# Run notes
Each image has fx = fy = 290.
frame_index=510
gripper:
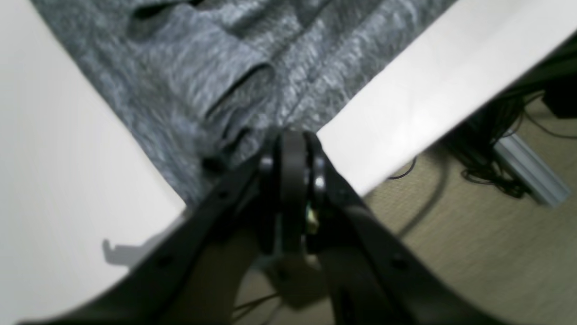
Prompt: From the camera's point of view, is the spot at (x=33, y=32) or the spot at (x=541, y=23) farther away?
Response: The spot at (x=33, y=32) lies farther out.

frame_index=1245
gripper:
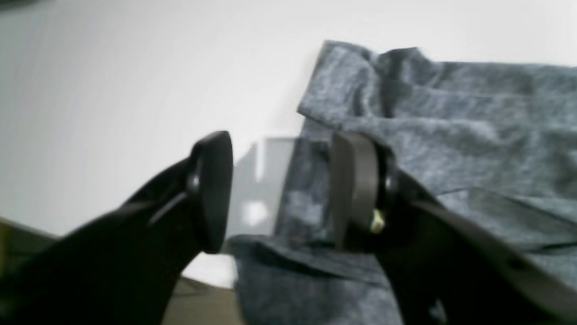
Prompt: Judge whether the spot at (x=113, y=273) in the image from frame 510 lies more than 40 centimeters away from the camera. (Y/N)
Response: N

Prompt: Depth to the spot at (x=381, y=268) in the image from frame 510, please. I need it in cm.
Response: I'd estimate 5.9 centimeters.

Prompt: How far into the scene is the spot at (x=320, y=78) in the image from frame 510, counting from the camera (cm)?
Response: I'd say 12.9 centimeters.

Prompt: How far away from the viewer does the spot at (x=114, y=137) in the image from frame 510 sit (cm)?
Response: 15.2 centimeters or so.

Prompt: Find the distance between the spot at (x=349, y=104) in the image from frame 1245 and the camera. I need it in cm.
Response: About 24.8 centimeters from the camera.

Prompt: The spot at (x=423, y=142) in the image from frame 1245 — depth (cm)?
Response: About 22.6 centimeters from the camera.

